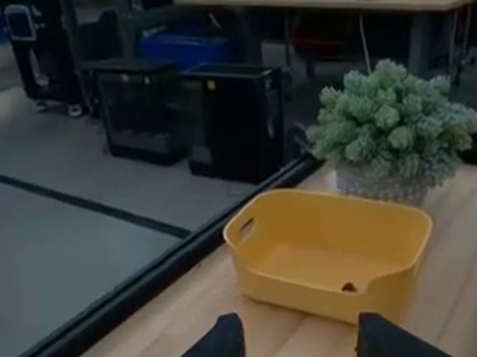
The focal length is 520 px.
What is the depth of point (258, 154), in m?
2.549
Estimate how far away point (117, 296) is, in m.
0.432
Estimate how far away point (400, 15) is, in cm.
268.4
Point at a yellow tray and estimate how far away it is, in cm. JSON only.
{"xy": [325, 247], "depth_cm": 47.8}
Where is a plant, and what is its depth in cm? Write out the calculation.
Pixel: (392, 132)
Edge pixels: (320, 101), (469, 145)
Apparent size = sqrt((469 - 320)^2 + (145 - 101)^2) = 155 px
True size: about 14.3 cm
Depth = focal length * true size / apparent size = 520 * 14.3 / 155 = 48.0 cm
